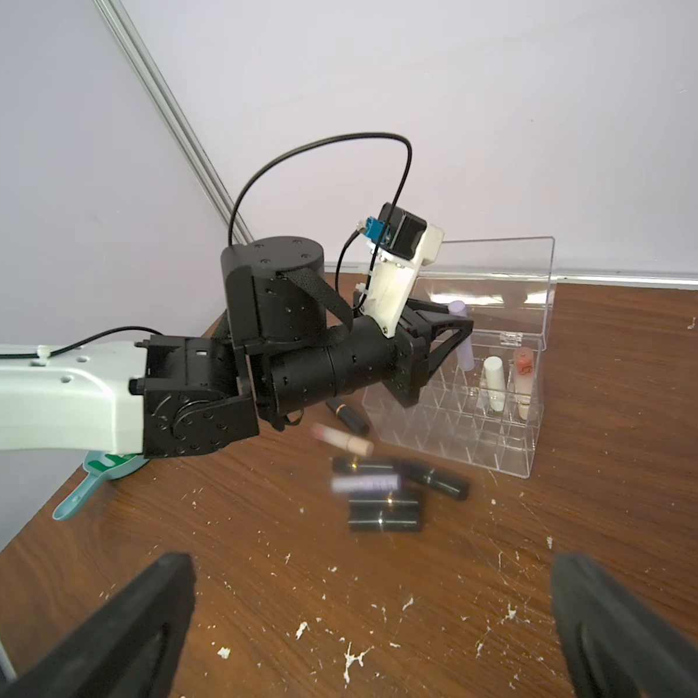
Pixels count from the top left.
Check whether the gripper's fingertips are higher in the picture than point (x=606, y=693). yes
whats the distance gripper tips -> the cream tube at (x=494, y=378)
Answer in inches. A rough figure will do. 14 in
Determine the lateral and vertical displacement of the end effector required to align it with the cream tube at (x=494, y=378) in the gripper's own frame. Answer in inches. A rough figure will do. right by 6 in; down by 5 in
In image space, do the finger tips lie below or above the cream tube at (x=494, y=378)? below
